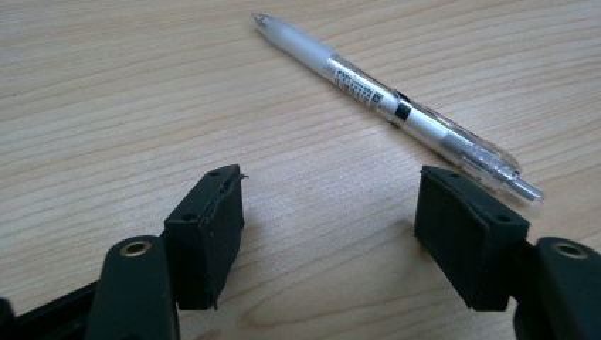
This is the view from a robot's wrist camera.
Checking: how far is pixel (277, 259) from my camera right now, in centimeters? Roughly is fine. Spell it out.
Ten centimetres.
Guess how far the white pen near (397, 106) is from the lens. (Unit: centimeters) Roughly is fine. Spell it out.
Twelve centimetres.
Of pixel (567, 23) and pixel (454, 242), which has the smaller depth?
Pixel (454, 242).
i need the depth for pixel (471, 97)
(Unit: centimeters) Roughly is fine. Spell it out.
Fourteen centimetres.
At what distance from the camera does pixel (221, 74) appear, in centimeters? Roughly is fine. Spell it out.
Fourteen centimetres.
